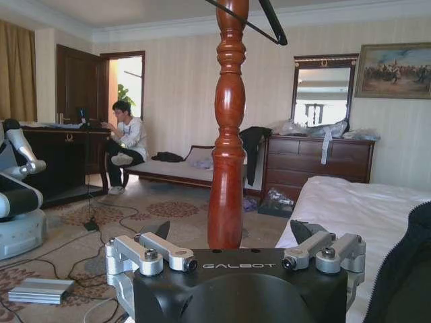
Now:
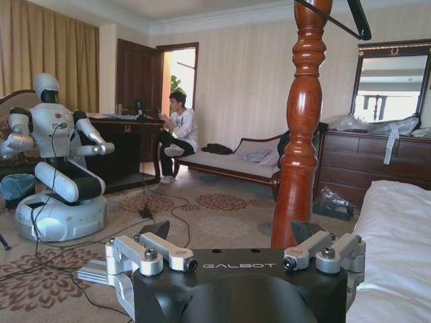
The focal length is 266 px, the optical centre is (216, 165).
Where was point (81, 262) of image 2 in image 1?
[14, 282]
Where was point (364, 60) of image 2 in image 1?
[300, 71]
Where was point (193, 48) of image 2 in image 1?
[140, 57]
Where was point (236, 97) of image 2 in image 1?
[185, 106]
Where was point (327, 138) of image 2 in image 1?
[271, 143]
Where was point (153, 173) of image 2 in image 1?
[100, 185]
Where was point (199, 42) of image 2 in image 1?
[146, 50]
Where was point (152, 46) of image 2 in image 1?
[96, 53]
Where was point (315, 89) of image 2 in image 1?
[238, 85]
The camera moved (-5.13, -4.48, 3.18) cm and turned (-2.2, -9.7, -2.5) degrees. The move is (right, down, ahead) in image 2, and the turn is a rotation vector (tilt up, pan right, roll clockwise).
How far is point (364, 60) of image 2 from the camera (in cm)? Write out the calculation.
Match in image 1: (300, 71)
Lens distortion: small
Without the rotation = (300, 71) rotated by (2.2, 9.7, 2.5) degrees = (359, 57)
Parallax in x = 359 - 364 = -5 px, too small to triangulate
Depth by eye ≈ 309.5 cm
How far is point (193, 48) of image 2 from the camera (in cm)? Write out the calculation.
Match in image 1: (140, 57)
Lens distortion: small
Without the rotation = (140, 57) rotated by (2.2, 9.7, 2.5) degrees = (191, 46)
Parallax in x = 191 - 193 = -2 px, too small to triangulate
Depth by eye ≈ 440.2 cm
